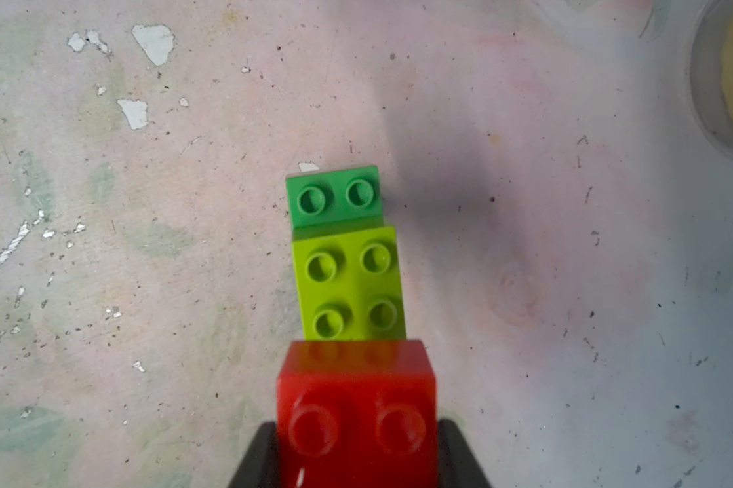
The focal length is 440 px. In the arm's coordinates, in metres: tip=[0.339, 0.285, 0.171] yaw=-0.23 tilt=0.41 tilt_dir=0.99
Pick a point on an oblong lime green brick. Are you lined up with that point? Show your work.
Oblong lime green brick: at (347, 272)
Where the gripper would land: (350, 438)
Gap right in the picture ~ 0.002 m
Gap up in the picture ~ 0.029 m
Picture right, in the arm's axes = (cos(yaw), sin(yaw)) = (cos(-0.23), sin(-0.23)) = (0.974, -0.228)
Picture up, in the arm's axes = (-sin(yaw), cos(yaw)) = (0.228, 0.974)
Move = gap right * picture right + gap up * picture up = 0.002 * (0.974, -0.228) + 0.029 * (0.228, 0.974) = (0.009, 0.028) m
Target = tip + move = (0.339, 0.285) + (0.009, 0.028) = (0.348, 0.313) m
Length of the move = sqrt(0.009**2 + 0.028**2) = 0.029 m
Lined up (within 0.02 m)? 0.029 >= 0.02, so no
